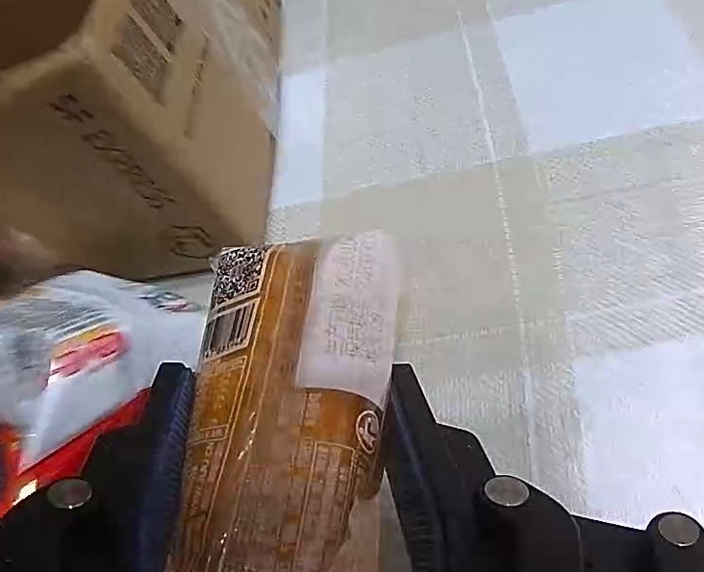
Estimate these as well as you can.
Question: what depth is the spot at x=389, y=320 at
(Unit: cm) Answer in a sentence.
Answer: From the lens, the spot at x=389, y=320 is about 12.5cm away.

Question: Which is closer: the spot at x=301, y=518, the spot at x=239, y=131? Answer in a sentence.
Answer: In the depth comparison of the spot at x=301, y=518 and the spot at x=239, y=131, the closer one is the spot at x=301, y=518.

Question: How far into the scene is the spot at x=357, y=283, counting from the camera? (Unit: cm) Answer in a sentence.
Answer: Along the camera's viewing axis, the spot at x=357, y=283 is 12.8cm out.

Question: how far is it the spot at x=301, y=518 to the spot at x=389, y=320
(Unit: cm) Answer in a sentence.
Answer: Taking depth into account, the spot at x=301, y=518 and the spot at x=389, y=320 are 4.7cm apart.

Question: Which sits in front relative to the camera, the spot at x=465, y=198 or the spot at x=108, y=59? Answer in a sentence.
Answer: Checking the spot at x=465, y=198 against the spot at x=108, y=59, the one with less depth is the spot at x=108, y=59.

Question: How much distance separates the camera from the spot at x=57, y=257? (Unit: cm) Answer in a sentence.
Answer: The camera sees the spot at x=57, y=257 at a depth of 22.6cm.

